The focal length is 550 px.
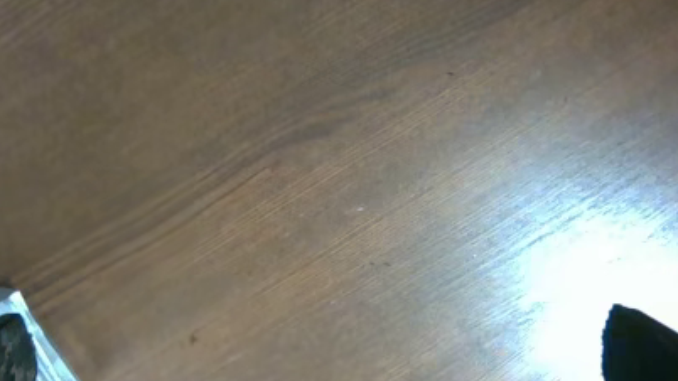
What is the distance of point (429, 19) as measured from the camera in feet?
1.30

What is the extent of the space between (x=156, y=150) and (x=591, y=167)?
0.32m

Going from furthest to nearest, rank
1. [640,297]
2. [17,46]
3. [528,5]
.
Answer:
[640,297]
[528,5]
[17,46]

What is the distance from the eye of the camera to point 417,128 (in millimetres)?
405

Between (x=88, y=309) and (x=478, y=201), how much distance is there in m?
0.30

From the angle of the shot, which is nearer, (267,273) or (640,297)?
(267,273)

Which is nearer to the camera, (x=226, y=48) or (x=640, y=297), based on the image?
(x=226, y=48)

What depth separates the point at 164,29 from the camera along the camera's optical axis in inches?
14.71

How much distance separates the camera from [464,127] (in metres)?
0.41

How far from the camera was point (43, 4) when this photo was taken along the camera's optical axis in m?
0.36

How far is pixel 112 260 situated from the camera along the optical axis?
15.30 inches

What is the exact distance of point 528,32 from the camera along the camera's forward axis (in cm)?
40.6

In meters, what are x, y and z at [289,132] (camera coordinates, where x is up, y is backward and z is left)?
(0.042, -0.393, 0.036)

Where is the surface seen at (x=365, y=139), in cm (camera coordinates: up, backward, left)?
(3.8, -40.1, -1.8)

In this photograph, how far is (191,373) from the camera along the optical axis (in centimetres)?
40.7

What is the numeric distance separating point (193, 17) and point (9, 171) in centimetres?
17.1

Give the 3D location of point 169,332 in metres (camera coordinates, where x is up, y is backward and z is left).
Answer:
(-0.104, -0.401, 0.124)

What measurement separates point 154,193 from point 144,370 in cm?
13.1

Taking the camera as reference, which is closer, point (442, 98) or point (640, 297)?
point (442, 98)

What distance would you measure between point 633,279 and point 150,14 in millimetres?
411

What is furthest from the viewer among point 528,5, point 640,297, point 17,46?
point 640,297

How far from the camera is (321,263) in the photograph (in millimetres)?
408

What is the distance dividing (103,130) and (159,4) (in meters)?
0.10
